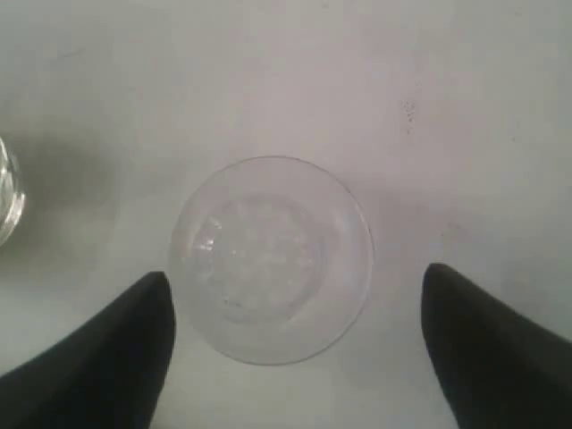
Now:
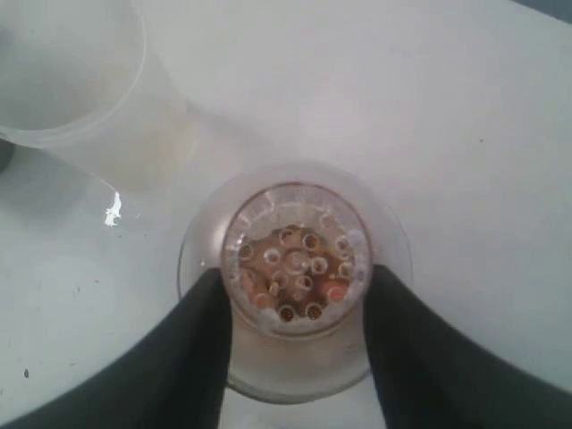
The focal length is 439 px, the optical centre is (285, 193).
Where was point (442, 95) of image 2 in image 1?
out of view
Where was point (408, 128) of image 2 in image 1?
out of view
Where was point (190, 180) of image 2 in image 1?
out of view
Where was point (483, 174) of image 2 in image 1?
out of view
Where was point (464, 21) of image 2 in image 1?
out of view
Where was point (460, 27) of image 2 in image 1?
out of view
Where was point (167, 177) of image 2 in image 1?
out of view
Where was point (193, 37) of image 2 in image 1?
out of view
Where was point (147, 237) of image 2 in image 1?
out of view
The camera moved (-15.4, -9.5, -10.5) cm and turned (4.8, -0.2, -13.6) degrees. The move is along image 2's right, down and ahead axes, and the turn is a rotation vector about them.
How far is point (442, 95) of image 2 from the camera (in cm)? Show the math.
In image 1: out of view, so can't triangulate
Depth ≈ 36.4 cm
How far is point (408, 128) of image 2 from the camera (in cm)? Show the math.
In image 1: out of view, so can't triangulate
Depth ≈ 35.8 cm
